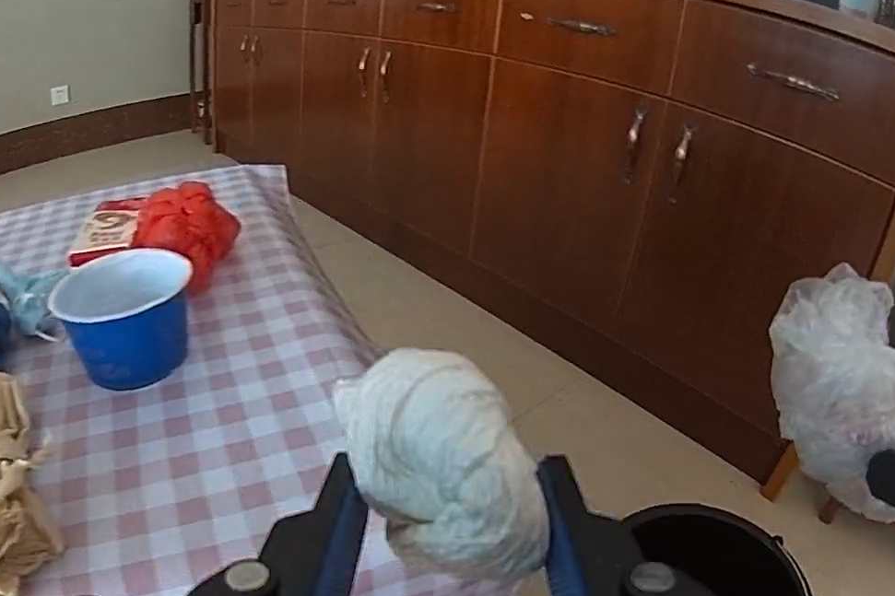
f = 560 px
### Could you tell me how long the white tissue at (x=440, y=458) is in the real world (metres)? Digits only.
0.047

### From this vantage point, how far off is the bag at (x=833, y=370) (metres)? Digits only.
0.168

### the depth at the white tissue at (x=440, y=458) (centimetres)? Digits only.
9.3

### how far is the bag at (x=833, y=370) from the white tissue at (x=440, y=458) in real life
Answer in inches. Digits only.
6.3

